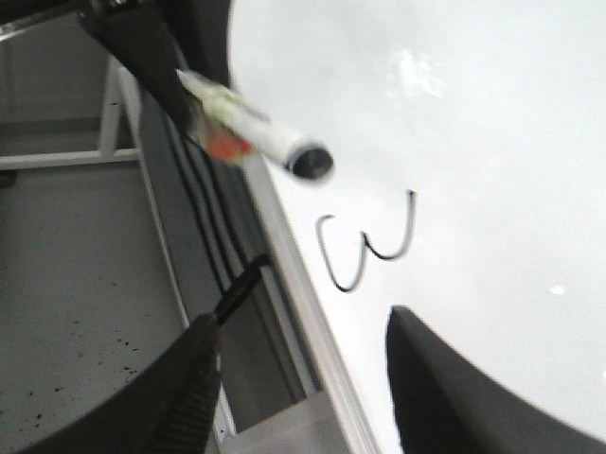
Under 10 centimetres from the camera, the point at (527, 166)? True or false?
False
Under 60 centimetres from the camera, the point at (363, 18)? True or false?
True
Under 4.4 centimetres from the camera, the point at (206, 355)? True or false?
False
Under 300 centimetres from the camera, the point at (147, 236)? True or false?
True
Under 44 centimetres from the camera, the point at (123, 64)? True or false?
True
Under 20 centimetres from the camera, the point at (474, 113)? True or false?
False
